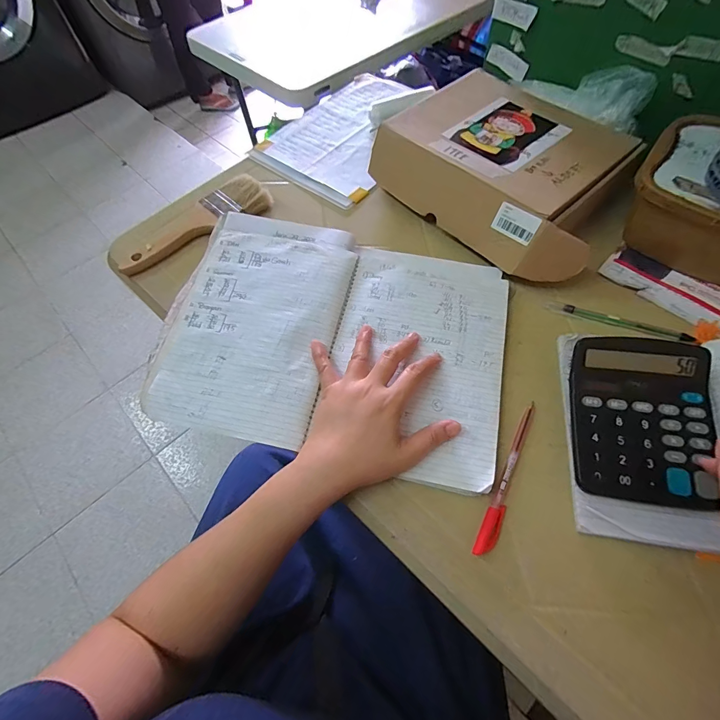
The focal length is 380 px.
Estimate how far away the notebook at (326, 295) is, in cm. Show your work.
Edge pixels: (169, 310), (502, 387)
Physical span across the view ≈ 37.7 cm
Span in pixels = √((502 - 169)² + (387 - 310)²) = 342 px
Depth = focal length · physical span / span in pixels = 380 · 37.7 / 342 = 41.9 cm
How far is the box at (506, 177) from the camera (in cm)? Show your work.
Edge pixels: (374, 140), (589, 249)
Physical span across the view ≈ 31.5 cm
Span in pixels = √((589 - 374)² + (249 - 140)²) = 241 px
Depth = focal length · physical span / span in pixels = 380 · 31.5 / 241 = 49.7 cm
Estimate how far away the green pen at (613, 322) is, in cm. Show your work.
Edge pixels: (547, 305), (696, 341)
Physical span across the view ≈ 16.9 cm
Span in pixels = √((696 - 547)² + (341 - 305)²) = 153 px
Depth = focal length · physical span / span in pixels = 380 · 16.9 / 153 = 42.0 cm
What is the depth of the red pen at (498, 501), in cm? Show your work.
Edge pixels: (533, 403), (480, 556)
Physical span across the view ≈ 14.9 cm
Span in pixels = √((533 - 480)² + (556 - 403)²) = 162 px
Depth = focal length · physical span / span in pixels = 380 · 14.9 / 162 = 35.0 cm
